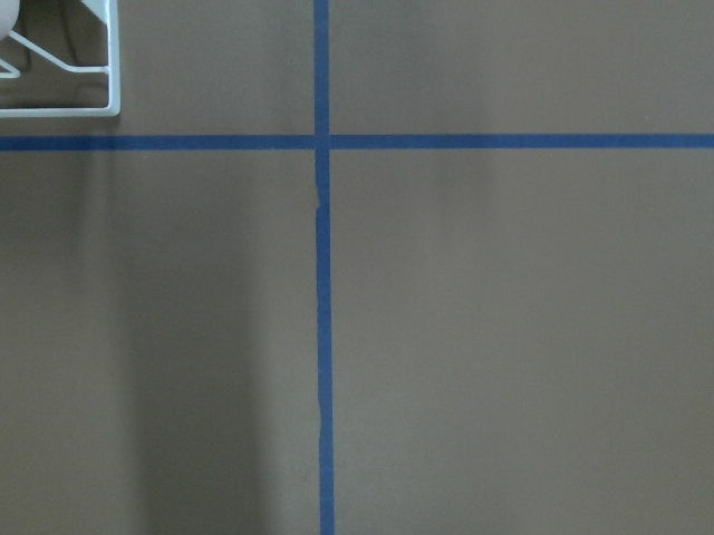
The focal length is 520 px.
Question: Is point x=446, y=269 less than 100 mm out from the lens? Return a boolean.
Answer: false

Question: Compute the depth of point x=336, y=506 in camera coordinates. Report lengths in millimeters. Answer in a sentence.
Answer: Point x=336, y=506 is at a depth of 359 mm.

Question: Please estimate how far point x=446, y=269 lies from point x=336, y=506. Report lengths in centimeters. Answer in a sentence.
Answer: The straight-line distance between point x=446, y=269 and point x=336, y=506 is 18.2 cm.

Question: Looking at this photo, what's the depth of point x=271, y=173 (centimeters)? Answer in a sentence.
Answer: Looking through the camera, point x=271, y=173 is about 34.8 cm away.

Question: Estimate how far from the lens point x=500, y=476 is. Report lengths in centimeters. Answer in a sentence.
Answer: Relative to the camera, point x=500, y=476 sits at a depth of 36.3 cm.

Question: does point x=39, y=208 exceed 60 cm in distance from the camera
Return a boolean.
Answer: false

